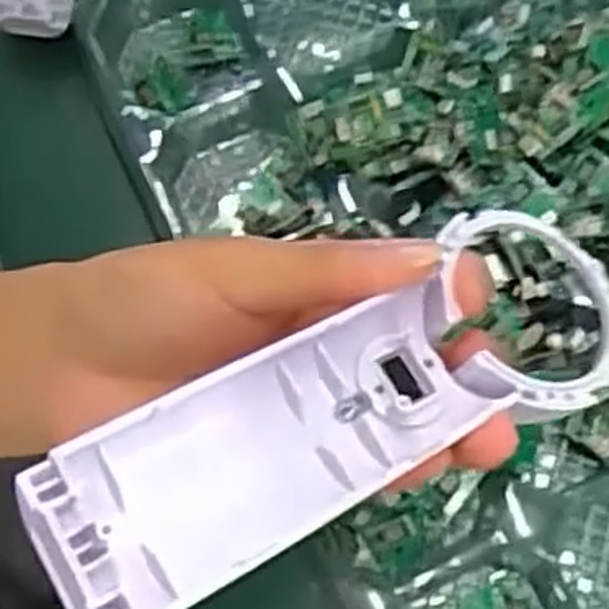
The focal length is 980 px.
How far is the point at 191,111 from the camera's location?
1.583 ft

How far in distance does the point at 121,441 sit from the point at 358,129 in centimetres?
27.2

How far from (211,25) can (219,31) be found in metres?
0.011

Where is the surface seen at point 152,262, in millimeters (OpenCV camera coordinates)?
(-44, -13, 287)

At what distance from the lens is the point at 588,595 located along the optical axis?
0.431 m

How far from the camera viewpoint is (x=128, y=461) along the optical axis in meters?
0.225

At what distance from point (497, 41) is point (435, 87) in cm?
5.0

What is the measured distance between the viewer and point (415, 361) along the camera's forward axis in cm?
26.4

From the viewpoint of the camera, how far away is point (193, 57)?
1.642ft

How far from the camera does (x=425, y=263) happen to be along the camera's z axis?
0.255 m

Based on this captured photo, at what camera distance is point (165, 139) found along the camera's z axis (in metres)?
0.496

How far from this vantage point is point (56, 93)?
58.0 cm

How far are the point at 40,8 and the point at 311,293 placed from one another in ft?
0.974

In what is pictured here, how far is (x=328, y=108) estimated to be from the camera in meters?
0.469

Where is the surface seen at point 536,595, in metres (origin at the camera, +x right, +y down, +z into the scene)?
(0.099, 0.124, 0.429)

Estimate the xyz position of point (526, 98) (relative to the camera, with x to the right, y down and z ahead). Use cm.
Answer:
(10.4, -9.6, 45.1)
